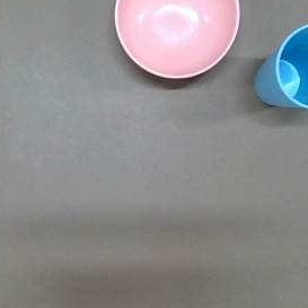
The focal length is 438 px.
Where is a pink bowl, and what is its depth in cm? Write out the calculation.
Location: (176, 14)
Edges: (114, 15), (239, 15)
Apparent size = 239 − 114 = 125 px
Real size ≈ 13.5 cm
Depth = focal length × real size ÷ apparent size = 438 × 13.5 ÷ 125 = 47.3 cm
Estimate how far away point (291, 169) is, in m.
0.540
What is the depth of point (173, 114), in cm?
53.5
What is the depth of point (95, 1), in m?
0.524
